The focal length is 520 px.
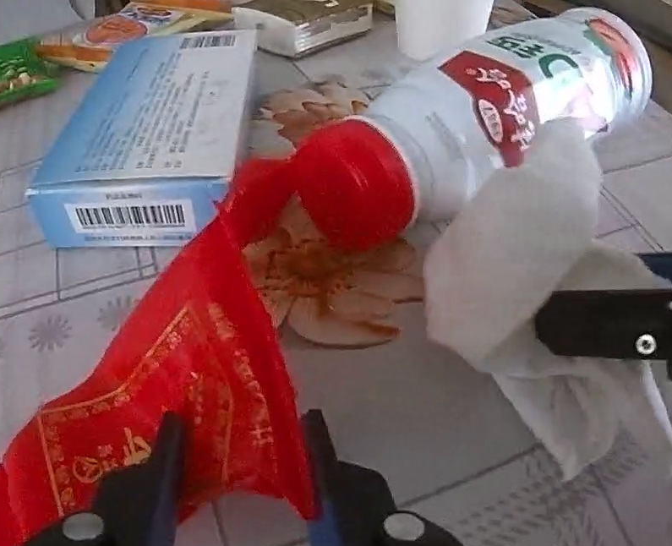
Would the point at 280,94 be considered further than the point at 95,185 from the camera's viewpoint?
Yes

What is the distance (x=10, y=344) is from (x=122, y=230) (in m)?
0.055

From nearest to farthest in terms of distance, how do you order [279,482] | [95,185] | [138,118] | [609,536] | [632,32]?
[279,482], [609,536], [95,185], [138,118], [632,32]

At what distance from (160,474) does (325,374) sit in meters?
0.067

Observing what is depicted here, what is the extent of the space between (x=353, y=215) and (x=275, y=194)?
0.027 metres

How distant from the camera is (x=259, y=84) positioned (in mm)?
262

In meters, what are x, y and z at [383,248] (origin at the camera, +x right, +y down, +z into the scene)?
(0.017, -0.009, 0.181)

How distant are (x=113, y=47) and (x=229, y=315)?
234 millimetres

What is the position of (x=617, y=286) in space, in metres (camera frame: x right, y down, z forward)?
(0.078, 0.003, 0.128)

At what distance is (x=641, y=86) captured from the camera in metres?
0.212

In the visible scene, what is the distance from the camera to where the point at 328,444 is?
0.326ft

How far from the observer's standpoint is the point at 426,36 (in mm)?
283

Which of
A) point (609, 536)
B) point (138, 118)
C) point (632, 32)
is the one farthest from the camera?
point (632, 32)

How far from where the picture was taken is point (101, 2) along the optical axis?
112.2cm

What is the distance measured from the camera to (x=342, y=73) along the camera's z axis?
27.5 cm

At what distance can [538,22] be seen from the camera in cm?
19.7

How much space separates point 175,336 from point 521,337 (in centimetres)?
8.8

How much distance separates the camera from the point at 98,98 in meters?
0.189

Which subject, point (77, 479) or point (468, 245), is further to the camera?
point (468, 245)

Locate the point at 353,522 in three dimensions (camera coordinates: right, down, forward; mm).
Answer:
(4, 41, 79)

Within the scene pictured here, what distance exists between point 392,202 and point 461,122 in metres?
0.035

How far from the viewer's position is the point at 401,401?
14.1 centimetres

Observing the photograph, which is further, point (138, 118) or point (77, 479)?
point (138, 118)
